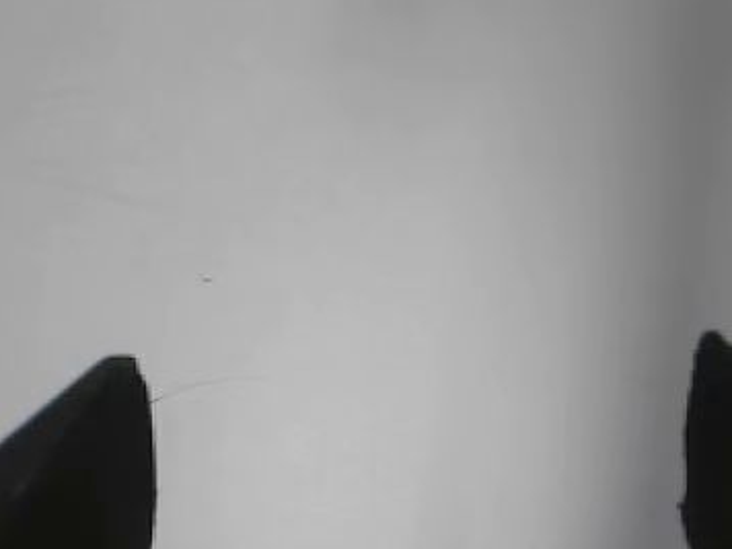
Prompt: If you measured straight from point (661, 303) to point (118, 190) with a ruler, what would you get?
Response: ~19.0 cm.

Prompt: What depth would a depth sensor at the camera report for point (50, 295)?
Response: ~35.9 cm.

Prompt: How far is point (118, 190) from where the picture was taken?
Response: ~35.2 cm.

Prompt: How far is point (50, 295) away from point (562, 438)?
Response: ~18.4 cm.

Prompt: How far from the camera would you say point (661, 303) is?
Response: ~34.3 cm.

